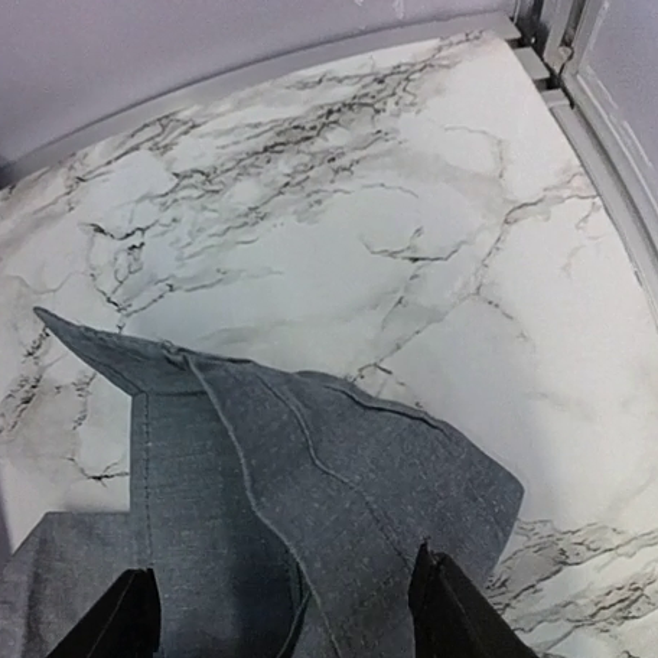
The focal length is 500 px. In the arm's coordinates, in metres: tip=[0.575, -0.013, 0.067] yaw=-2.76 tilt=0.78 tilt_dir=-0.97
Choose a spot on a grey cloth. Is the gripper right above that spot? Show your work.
Grey cloth: at (274, 476)
Going straight down, the gripper lands at: (305, 564)
Gap right in the image ~ -0.006 m
Gap up in the image ~ 0.026 m
Image right, in the arm's axes = (cos(yaw), sin(yaw)) = (cos(-2.76), sin(-2.76)) = (-0.928, -0.372)
Image up, in the arm's axes = (-sin(yaw), cos(yaw)) = (0.372, -0.928)
Move = gap right * image right + gap up * image up = -0.006 * (-0.928, -0.372) + 0.026 * (0.372, -0.928) = (0.015, -0.022) m
Target = tip + move = (0.575, -0.013) + (0.015, -0.022) = (0.590, -0.035) m
Distance to move = sqrt(0.015**2 + (-0.022)**2) = 0.027 m
Lined up (within 0.02 m)? 0.027 >= 0.02, so no
